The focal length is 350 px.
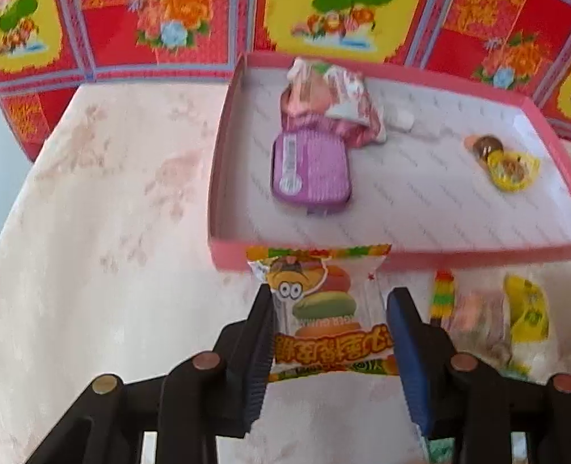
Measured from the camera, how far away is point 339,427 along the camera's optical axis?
0.477ft

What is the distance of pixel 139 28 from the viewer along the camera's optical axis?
22.9cm

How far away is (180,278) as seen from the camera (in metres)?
0.181

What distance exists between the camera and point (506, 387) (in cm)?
6.6

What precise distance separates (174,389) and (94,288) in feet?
0.421

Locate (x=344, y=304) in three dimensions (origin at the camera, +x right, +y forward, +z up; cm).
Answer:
(1.9, 11.4, -2.5)

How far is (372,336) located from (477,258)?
10.5 centimetres

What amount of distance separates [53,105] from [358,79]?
0.998ft

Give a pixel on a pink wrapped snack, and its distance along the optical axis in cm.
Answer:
(331,102), 22.0 cm

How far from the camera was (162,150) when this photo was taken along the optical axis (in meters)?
0.228

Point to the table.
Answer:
(91,216)

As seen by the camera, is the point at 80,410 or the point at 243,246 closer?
the point at 80,410

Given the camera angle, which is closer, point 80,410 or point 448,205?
point 80,410

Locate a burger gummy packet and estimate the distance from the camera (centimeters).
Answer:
(325, 306), 11.4 centimeters

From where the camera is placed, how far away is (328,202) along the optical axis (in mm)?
196

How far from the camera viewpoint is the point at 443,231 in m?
0.208

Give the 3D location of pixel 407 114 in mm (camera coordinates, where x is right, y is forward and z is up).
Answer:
(95, 247, 92)

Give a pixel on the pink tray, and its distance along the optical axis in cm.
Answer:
[404,258], 17.1 cm

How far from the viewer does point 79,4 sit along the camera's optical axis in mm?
200

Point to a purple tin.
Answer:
(311,170)

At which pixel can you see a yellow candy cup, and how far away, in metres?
[513,167], 0.223 metres

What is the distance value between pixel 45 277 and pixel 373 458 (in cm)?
20.0

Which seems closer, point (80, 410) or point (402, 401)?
point (80, 410)
